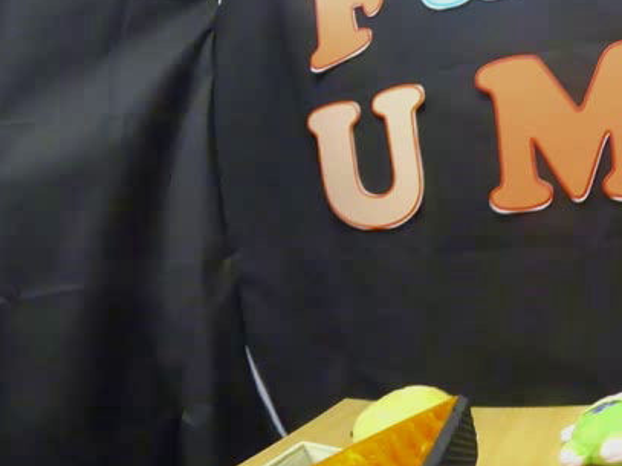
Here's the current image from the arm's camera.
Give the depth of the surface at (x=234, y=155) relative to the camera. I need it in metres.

1.286 m

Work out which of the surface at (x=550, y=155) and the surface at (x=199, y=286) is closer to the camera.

the surface at (x=550, y=155)

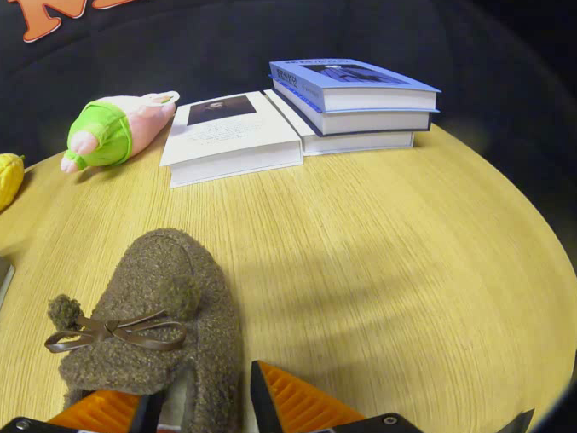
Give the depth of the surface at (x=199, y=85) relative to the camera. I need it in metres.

0.576 m

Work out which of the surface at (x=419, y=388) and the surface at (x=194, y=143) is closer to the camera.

the surface at (x=419, y=388)

